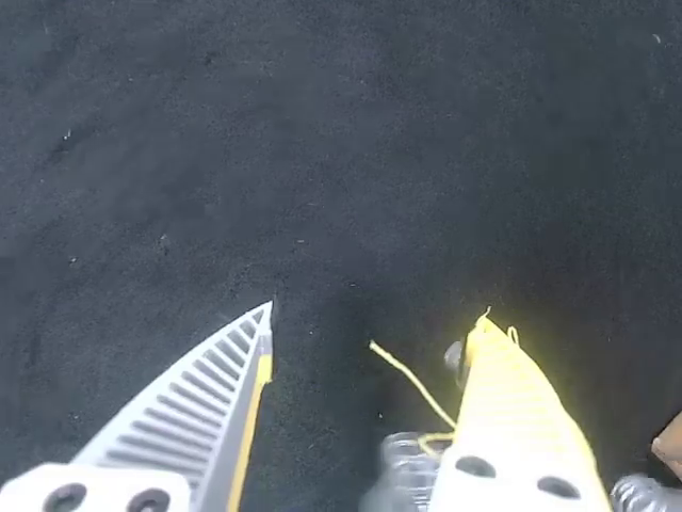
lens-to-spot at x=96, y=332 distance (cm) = 17
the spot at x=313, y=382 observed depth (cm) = 18
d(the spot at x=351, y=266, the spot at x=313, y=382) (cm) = 4
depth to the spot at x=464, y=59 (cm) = 17
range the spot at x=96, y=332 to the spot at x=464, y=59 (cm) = 16
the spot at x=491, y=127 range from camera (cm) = 18
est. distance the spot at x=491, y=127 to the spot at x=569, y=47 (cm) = 4
